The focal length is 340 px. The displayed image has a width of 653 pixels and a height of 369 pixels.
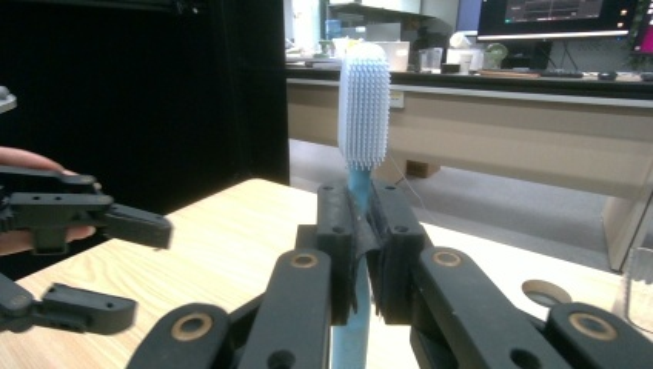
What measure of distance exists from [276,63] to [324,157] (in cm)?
131.3

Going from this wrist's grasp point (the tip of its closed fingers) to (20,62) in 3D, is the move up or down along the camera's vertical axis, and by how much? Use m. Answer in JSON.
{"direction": "up", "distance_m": 0.340}

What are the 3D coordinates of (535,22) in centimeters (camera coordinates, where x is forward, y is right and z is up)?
(147.2, 92.7, 72.1)

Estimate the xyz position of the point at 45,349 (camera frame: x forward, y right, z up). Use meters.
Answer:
(0.320, -0.270, -0.159)

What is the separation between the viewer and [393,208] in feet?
0.286

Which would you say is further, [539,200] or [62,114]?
[539,200]

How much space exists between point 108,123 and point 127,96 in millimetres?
115

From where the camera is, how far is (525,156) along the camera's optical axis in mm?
1269

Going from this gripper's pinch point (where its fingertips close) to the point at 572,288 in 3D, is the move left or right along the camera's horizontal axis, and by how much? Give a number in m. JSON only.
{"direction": "right", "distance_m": 0.271}

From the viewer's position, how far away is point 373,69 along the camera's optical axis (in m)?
0.088

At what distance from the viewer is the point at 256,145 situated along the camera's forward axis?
1.534 m

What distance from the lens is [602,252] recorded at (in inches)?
56.81

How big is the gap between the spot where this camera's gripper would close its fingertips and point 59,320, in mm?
163

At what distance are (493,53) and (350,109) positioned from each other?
5.902 feet

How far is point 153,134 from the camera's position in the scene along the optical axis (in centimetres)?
125.5

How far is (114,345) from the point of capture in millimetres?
323

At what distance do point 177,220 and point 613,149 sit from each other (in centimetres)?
136.3

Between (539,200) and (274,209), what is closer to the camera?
(274,209)

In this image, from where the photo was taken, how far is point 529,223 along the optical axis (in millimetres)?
1676

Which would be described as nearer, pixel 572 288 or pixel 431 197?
pixel 572 288

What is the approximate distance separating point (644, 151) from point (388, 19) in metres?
4.061

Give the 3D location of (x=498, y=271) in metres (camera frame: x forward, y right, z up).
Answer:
(0.407, 0.211, -0.107)

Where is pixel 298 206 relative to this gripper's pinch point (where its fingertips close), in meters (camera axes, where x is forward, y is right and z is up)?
(0.461, -0.057, -0.032)

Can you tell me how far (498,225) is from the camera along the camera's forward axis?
166.1cm

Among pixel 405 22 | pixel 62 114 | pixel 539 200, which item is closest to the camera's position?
pixel 62 114

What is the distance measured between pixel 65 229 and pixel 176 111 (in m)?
1.223

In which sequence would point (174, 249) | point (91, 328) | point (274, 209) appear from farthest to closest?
point (274, 209), point (174, 249), point (91, 328)
